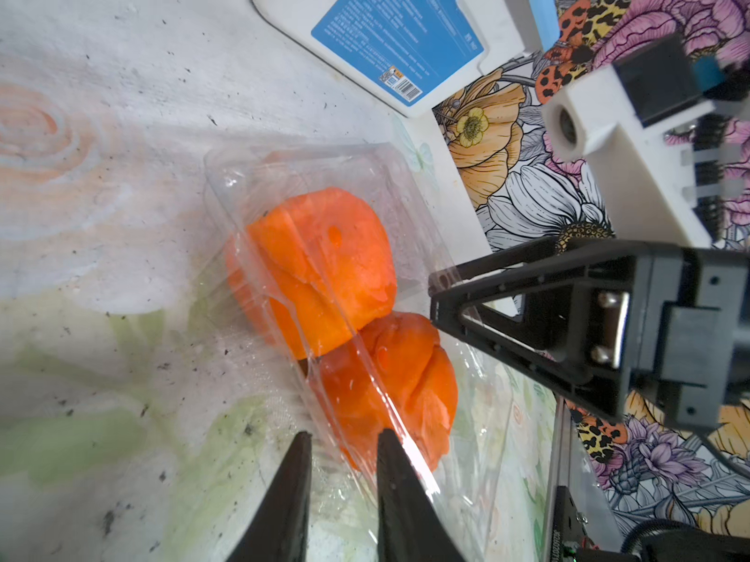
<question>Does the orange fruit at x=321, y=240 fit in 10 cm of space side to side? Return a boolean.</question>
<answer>True</answer>
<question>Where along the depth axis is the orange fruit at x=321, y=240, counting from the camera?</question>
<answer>Around 12.9 cm.</answer>
